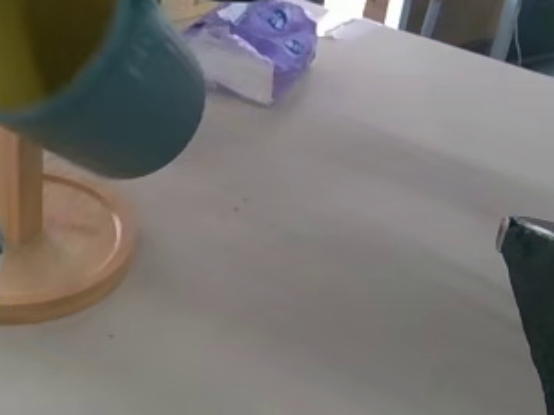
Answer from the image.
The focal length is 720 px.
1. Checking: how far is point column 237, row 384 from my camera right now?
12.1 in
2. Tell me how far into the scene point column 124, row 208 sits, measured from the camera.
15.3 in
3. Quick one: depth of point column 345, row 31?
31.2 in
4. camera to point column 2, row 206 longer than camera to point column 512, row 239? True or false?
true
